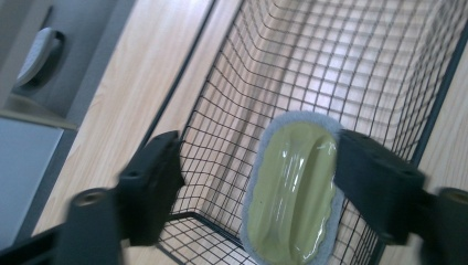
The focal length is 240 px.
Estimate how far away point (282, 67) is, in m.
0.250
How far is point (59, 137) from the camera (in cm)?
119.1
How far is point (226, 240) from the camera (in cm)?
23.1
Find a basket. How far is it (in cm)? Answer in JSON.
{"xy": [351, 60], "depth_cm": 22.3}
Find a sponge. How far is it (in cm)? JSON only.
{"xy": [293, 200], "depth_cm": 16.9}
